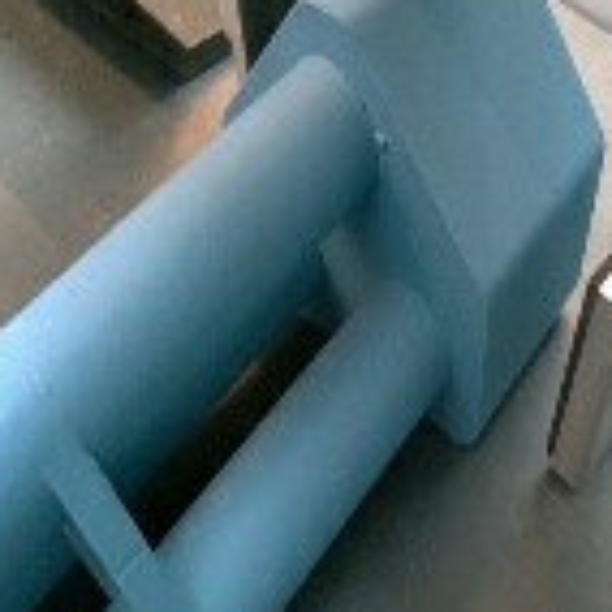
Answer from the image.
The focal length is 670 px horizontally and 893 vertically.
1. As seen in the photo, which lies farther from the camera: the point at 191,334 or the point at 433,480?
It's the point at 433,480.
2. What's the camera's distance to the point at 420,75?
Close to 10.4 cm.
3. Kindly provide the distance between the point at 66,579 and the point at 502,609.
It's about 7.7 cm.
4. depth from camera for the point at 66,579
Depth: 12.2 cm.
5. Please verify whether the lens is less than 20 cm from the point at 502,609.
yep
